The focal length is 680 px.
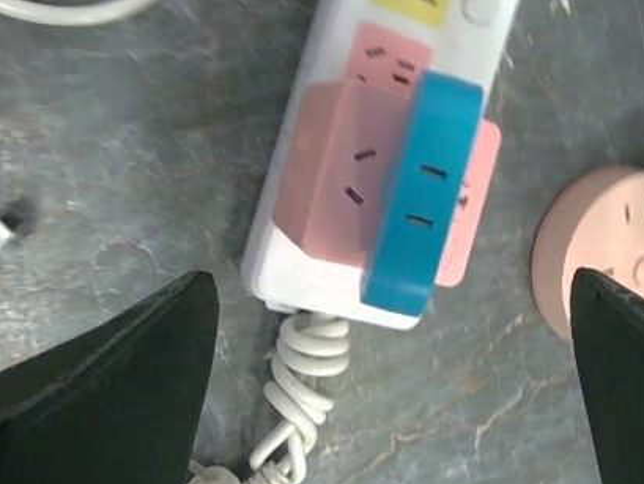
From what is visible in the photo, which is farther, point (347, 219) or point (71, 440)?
point (347, 219)

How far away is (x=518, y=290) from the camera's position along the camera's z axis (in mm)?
347

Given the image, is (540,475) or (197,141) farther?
(540,475)

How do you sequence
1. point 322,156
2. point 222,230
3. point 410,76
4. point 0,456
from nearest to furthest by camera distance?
point 0,456 → point 322,156 → point 410,76 → point 222,230

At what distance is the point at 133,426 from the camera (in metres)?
0.107

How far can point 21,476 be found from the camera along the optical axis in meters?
0.077

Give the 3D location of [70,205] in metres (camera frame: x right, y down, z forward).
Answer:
(-0.100, -0.015, 0.286)

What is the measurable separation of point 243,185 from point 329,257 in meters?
0.094

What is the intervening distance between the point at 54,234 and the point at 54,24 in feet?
0.269

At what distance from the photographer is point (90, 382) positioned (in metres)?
0.094

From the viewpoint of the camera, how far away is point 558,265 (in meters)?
0.322

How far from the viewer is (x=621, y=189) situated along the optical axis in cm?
31.7

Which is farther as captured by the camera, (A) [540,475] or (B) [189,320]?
(A) [540,475]

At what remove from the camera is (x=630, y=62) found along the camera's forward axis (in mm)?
337

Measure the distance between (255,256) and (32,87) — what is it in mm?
108

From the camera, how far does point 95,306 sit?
29.6 cm

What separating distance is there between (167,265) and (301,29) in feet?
0.382

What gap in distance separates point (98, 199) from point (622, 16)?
0.268 m

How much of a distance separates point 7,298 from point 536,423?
0.870 feet

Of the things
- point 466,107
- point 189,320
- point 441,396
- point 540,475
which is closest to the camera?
point 189,320

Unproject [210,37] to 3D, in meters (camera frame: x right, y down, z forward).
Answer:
(-0.046, -0.085, 0.285)

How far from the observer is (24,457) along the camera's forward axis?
7.8cm

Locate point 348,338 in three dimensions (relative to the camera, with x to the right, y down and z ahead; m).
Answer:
(0.014, 0.045, 0.329)
